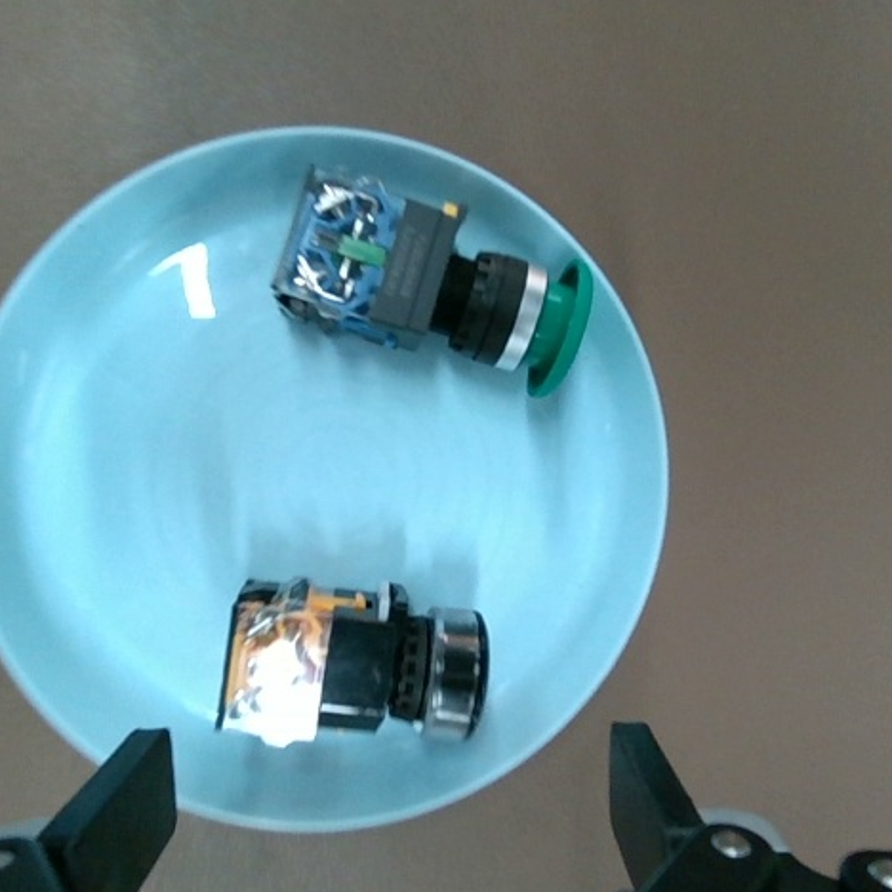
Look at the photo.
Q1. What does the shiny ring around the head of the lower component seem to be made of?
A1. Shiny silvery metal

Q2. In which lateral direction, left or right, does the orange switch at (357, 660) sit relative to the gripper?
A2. Left.

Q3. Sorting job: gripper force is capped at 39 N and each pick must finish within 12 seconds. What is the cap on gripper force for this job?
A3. 39 N

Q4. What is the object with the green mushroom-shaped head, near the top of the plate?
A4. A push-button switch

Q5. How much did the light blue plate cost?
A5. The photo can't show what the plate cost.

